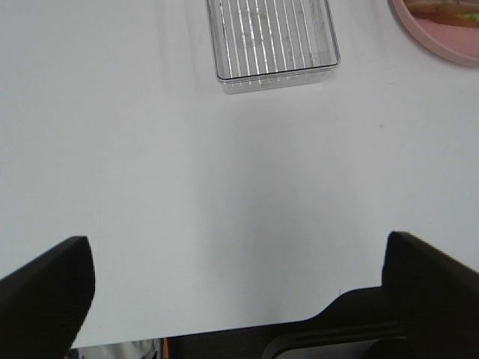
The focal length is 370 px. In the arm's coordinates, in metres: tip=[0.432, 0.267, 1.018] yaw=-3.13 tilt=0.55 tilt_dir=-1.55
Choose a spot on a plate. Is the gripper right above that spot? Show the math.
Plate: at (454, 43)
Spot straight below the gripper: (233, 239)
Offset right in the picture ≈ 0.258 m
Offset up in the picture ≈ 0.233 m
Picture right, in the arm's axes = (cos(yaw), sin(yaw)) = (cos(-3.13), sin(-3.13)) = (-1.000, -0.012)
Picture up, in the arm's axes = (-sin(yaw), cos(yaw)) = (0.012, -1.000)
Move = offset right * picture right + offset up * picture up = 0.258 * (-1.000, -0.012) + 0.233 * (0.012, -1.000) = (-0.255, -0.236) m
Goal = tip + move = (0.432, 0.267) + (-0.255, -0.236) = (0.177, 0.031) m
Length of the move = sqrt((-0.255)^2 + (-0.236)^2) = 0.347 m
Lined up (within 0.02 m)? 0.347 >= 0.02, so no
